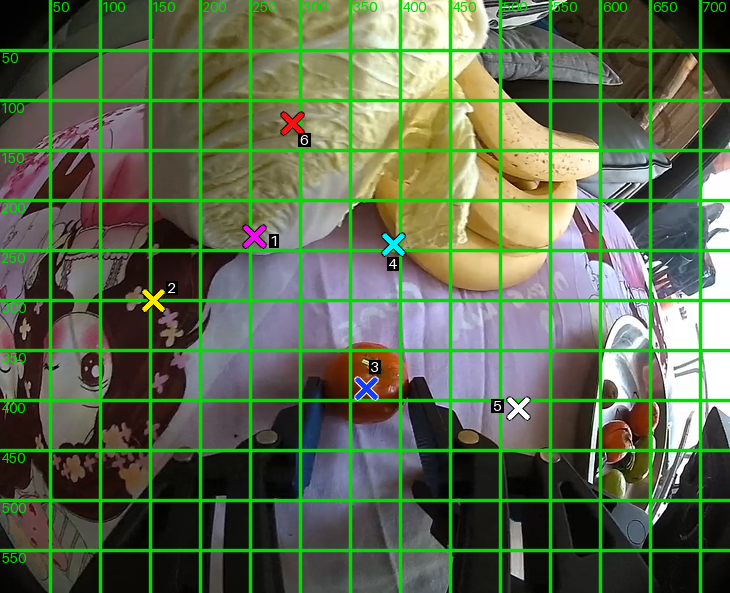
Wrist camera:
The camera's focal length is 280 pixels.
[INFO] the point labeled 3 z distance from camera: 0.111 m
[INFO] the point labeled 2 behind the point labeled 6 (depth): 0.065 m
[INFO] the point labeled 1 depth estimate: 0.107 m
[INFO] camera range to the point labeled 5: 0.153 m
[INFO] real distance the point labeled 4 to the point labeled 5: 0.132 m
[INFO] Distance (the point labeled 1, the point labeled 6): 0.061 m
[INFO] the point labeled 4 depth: 0.165 m
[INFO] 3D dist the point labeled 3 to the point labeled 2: 0.121 m
